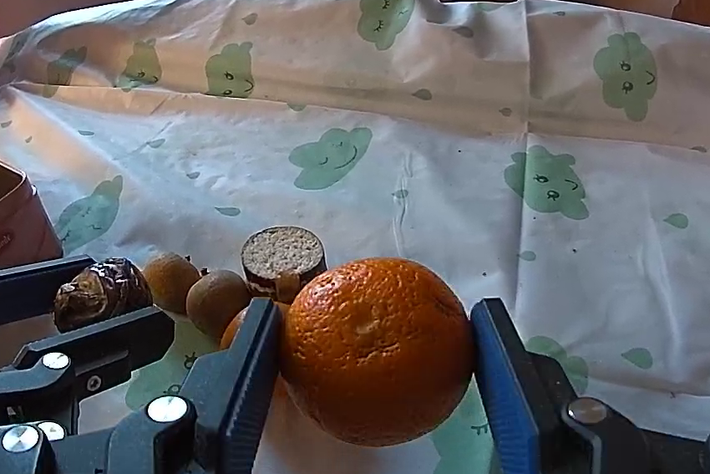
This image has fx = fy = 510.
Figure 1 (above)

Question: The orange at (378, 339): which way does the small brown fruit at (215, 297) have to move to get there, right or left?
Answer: Right

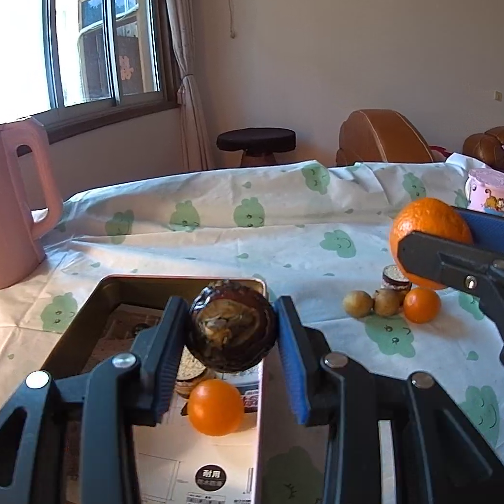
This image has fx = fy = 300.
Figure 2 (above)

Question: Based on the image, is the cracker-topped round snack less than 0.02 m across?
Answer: No

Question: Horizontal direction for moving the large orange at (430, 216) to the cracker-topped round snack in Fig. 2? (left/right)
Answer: Left

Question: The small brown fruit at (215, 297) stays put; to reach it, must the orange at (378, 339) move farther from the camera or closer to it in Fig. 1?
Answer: Farther

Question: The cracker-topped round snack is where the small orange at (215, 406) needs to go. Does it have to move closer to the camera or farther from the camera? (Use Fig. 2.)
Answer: Closer

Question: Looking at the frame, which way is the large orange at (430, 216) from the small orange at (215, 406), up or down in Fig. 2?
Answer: Up

